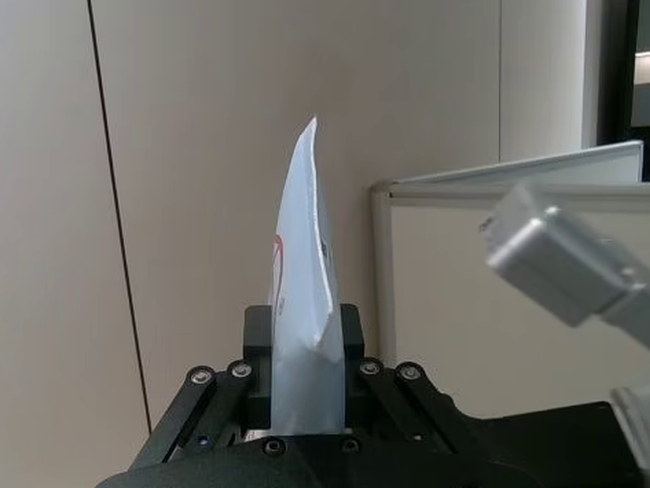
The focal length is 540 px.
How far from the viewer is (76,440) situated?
1.660 feet

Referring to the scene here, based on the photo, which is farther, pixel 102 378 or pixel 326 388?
pixel 102 378

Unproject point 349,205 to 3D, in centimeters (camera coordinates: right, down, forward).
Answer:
(3.6, -5.9, 83.9)

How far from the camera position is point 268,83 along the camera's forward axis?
2.228 ft

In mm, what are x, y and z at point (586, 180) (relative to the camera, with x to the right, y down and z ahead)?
(565, -137, 1221)

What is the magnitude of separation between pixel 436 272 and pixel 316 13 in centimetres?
41.3

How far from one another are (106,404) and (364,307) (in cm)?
47.5

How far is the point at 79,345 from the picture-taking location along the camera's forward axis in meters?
0.503

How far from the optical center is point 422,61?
3.137 feet

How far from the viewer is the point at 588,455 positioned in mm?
242

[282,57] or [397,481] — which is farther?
[282,57]

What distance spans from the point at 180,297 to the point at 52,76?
0.263m

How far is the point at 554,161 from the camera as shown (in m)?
1.125

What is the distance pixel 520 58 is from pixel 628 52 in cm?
77.3

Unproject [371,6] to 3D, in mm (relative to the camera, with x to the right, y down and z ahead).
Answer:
(69, -357, 827)

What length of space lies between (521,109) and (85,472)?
120.1 cm

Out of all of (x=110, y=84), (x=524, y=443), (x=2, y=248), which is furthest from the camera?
(x=110, y=84)

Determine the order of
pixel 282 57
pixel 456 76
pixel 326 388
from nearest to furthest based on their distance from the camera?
pixel 326 388
pixel 282 57
pixel 456 76

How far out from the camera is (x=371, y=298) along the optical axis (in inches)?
36.08

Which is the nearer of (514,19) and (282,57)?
(282,57)

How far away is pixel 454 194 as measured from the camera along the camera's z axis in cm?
79.5

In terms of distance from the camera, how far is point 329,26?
75.8 centimetres

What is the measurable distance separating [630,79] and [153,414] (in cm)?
184.0
